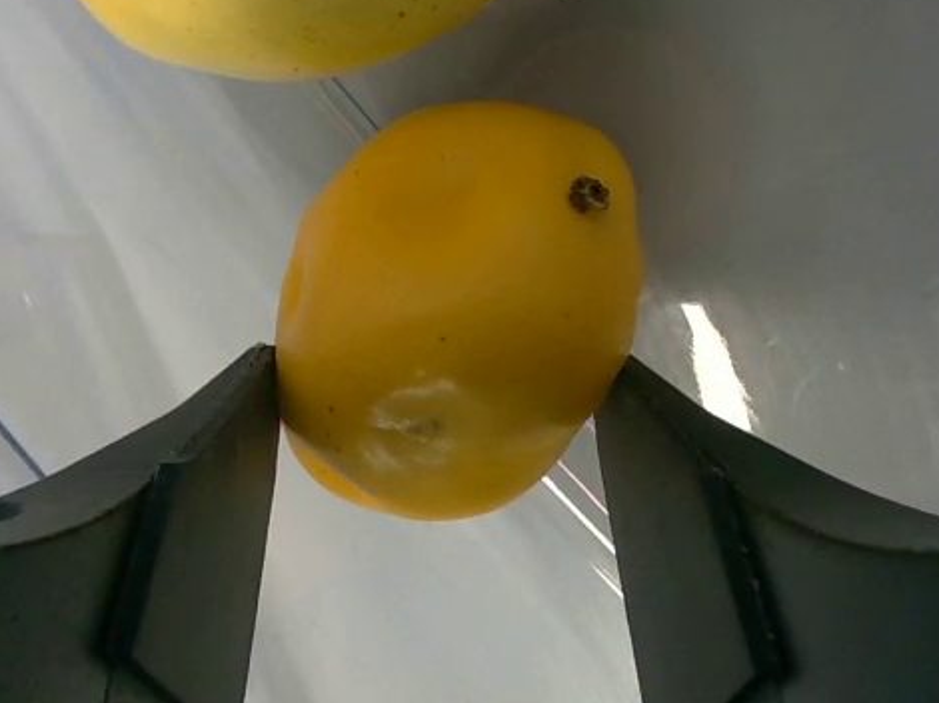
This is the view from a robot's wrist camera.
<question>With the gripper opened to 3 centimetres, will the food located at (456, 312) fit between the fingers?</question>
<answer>no</answer>
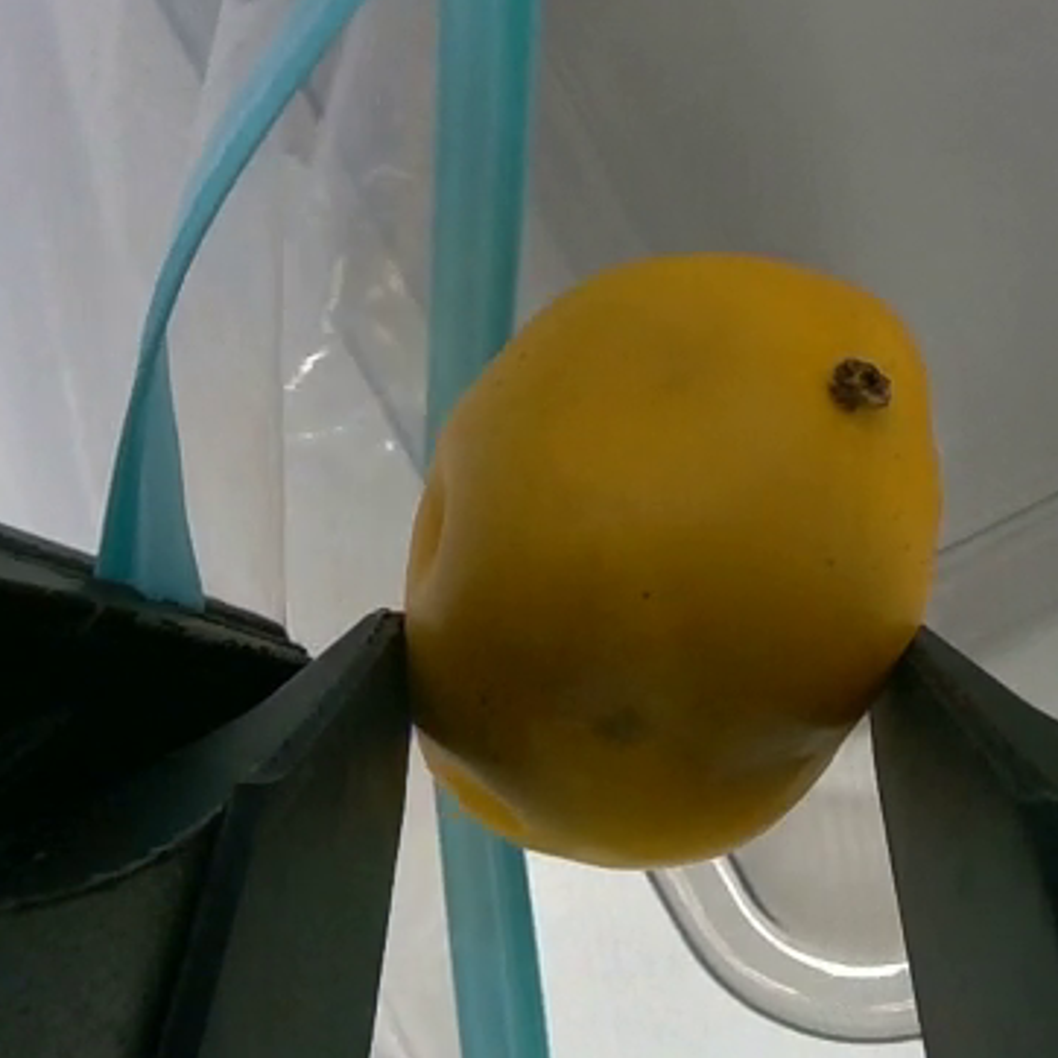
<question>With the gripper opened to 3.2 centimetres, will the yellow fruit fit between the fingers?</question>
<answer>no</answer>
